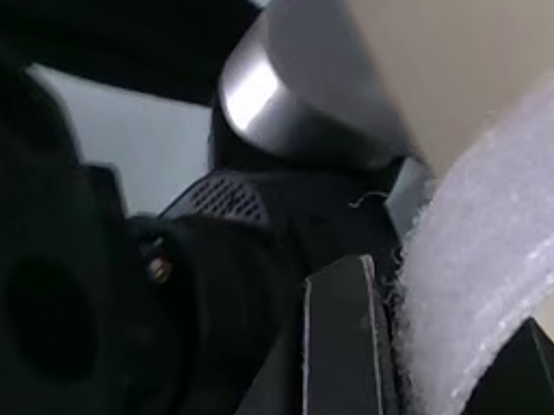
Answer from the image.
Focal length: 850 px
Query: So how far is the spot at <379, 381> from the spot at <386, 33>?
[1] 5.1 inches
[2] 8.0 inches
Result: [1]
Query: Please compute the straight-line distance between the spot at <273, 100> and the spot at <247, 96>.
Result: 0.6 inches
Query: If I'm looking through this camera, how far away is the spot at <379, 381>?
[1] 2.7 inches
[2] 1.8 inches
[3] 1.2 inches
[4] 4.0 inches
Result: [1]
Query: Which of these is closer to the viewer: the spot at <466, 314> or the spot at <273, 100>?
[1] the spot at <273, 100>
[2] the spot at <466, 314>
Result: [2]
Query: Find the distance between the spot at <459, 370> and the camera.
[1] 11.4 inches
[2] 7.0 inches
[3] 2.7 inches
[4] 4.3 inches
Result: [3]
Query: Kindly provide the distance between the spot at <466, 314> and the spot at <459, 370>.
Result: 0.2 inches
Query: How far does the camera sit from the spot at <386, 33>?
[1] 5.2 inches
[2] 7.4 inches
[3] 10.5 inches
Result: [2]
